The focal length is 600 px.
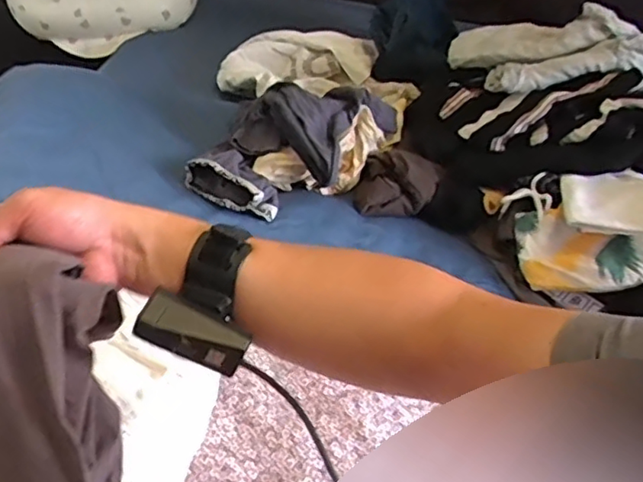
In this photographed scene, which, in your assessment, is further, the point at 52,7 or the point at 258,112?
the point at 52,7

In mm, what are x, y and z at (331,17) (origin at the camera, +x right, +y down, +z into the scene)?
(23, -583, 1628)

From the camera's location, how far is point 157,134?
97.3 cm

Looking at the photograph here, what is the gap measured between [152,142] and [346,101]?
0.314m

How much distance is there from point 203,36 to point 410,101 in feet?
1.966

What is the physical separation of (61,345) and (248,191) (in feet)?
1.709

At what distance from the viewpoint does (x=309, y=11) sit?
1615mm

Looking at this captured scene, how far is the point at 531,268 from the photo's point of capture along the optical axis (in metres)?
0.881

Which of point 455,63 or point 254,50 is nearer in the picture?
point 455,63

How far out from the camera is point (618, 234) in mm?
816

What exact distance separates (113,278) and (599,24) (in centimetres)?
86.0

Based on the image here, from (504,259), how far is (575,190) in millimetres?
137

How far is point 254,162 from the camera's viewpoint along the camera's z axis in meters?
0.959

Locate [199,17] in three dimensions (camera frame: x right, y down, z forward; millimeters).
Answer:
(-300, -543, 1497)

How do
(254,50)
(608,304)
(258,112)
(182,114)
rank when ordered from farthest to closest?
(254,50) > (182,114) > (258,112) > (608,304)

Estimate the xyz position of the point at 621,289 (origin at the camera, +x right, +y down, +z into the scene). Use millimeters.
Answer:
(401, 66, 826)

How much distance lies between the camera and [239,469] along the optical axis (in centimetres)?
62.7

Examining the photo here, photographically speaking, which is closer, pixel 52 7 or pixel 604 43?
pixel 604 43

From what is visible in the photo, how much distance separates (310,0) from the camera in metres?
1.624

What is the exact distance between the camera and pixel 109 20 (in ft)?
4.446

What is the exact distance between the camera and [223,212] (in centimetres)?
87.4

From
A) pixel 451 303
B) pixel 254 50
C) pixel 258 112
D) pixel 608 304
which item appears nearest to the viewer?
pixel 451 303

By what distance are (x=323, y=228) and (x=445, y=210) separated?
219 millimetres
